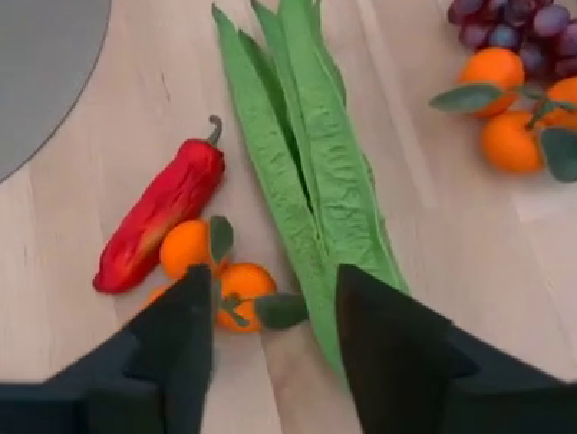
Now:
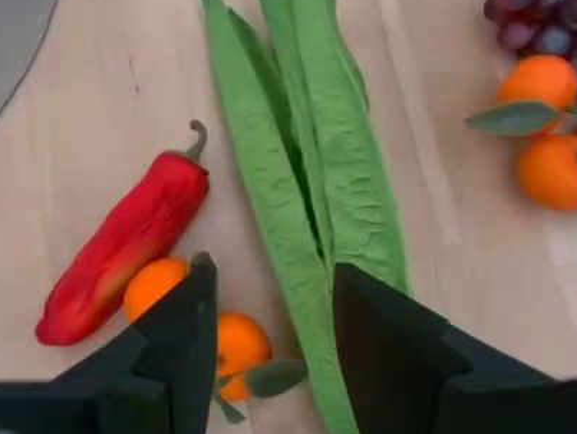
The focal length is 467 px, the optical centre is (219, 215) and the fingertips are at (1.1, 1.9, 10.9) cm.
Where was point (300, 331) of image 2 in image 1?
[298, 270]
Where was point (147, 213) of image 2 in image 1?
[176, 185]
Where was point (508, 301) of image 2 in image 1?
[479, 251]
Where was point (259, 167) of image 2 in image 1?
[262, 146]
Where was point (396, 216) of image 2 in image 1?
[366, 173]
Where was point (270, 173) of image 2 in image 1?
[270, 150]
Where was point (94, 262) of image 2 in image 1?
[136, 223]
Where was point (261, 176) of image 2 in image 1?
[264, 153]
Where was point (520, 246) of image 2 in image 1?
[488, 206]
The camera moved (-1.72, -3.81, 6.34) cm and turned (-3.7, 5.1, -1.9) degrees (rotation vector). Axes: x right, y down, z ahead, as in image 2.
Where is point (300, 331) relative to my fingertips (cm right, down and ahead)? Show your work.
In image 1: (298, 270)
Lens distortion: small
With the camera's turn undone = (298, 270) rotated by (3.7, -5.1, 1.9) degrees = (254, 241)
Parallax in y = 241 - 331 = -90 px
Pixels from centre = 241 - 215 = 26 px
Depth = (focal length * move down - pixels from centre * move ahead) / parallax = (467 * (-3.81) - 26 * 6.34) / (-90) = (-1779.27 - 164.84) / (-90) = -1944.11 / (-90) = 21.6 cm
Right of the camera = (x - centre x) * depth / focal length = (300 - 219) * 21.6 / 467 = 3.7 cm
Down from the camera = (y - centre y) * depth / focal length = (331 - 215) * 21.6 / 467 = 5.4 cm
From the fingertips = (right, down, depth) - fingertips = (3.7, 5.4, 21.6) - (1.1, 1.9, 10.9) = (2.6, 3.5, 10.7) cm
Between the fingers? no
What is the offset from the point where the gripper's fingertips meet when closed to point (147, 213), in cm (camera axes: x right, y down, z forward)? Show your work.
In image 1: (176, 185)
Lens distortion: small
With the camera's turn undone = (176, 185) rotated by (3.7, -5.1, 1.9) degrees = (135, 152)
Parallax in y = 152 - 213 = -61 px
Pixels from centre = 152 - 215 = -63 px
Depth = (focal length * move down - pixels from centre * move ahead) / parallax = (467 * (-3.81) - (-63) * 6.34) / (-61) = (-1779.27 - (-399.42)) / (-61) = -1379.85 / (-61) = 22.6 cm
Right of the camera = (x - centre x) * depth / focal length = (147 - 219) * 22.6 / 467 = -3.5 cm
Down from the camera = (y - centre y) * depth / focal length = (213 - 215) * 22.6 / 467 = -0.1 cm
From the fingertips = (right, down, depth) - fingertips = (-3.5, -0.1, 22.6) - (1.1, 1.9, 10.9) = (-4.6, -2.0, 11.7) cm
Between the fingers? no
